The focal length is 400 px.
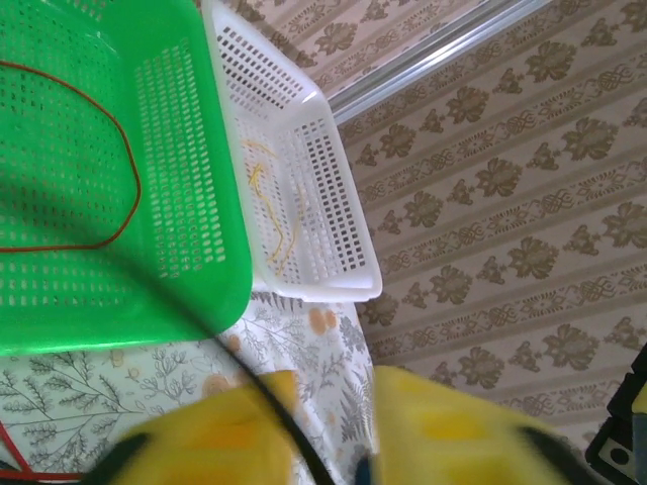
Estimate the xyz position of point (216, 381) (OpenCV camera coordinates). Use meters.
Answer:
(-0.107, 0.134, 0.381)

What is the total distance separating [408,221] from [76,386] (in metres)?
0.56

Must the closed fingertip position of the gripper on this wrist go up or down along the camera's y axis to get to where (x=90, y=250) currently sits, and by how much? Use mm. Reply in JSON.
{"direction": "up", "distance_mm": 29}

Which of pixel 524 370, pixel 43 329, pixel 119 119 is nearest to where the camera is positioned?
pixel 43 329

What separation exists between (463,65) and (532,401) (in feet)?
1.85

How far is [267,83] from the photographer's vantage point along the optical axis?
1.853 feet

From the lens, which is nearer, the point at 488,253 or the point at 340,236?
the point at 340,236

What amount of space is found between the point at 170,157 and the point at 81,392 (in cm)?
21.5

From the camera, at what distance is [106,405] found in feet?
0.94

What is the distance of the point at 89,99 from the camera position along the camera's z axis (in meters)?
0.36

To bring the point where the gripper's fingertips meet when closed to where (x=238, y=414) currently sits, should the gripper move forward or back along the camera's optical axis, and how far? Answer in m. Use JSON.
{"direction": "back", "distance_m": 0.022}

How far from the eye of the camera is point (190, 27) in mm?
399

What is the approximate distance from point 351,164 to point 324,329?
353 millimetres

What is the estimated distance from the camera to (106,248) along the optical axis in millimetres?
329

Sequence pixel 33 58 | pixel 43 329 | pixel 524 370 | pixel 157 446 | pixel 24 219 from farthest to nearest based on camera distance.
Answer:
pixel 524 370 > pixel 33 58 > pixel 24 219 > pixel 43 329 > pixel 157 446

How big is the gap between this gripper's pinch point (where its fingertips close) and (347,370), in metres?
0.52

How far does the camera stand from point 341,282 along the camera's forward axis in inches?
21.85

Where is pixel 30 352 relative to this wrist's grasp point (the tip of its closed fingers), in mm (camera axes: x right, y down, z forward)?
(-138, 16, 86)

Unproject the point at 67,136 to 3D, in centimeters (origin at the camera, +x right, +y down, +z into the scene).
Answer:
(-22.4, -9.2, 33.6)

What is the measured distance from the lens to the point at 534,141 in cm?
62.0

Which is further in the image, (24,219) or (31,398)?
(24,219)

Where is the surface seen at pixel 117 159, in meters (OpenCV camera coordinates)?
(-0.199, -0.080, 0.371)

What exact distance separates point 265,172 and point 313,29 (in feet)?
0.75

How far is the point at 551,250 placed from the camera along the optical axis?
59.7 cm

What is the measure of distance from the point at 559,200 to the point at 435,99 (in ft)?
0.90

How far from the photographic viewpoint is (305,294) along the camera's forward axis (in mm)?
374

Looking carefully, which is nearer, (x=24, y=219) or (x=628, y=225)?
(x=24, y=219)
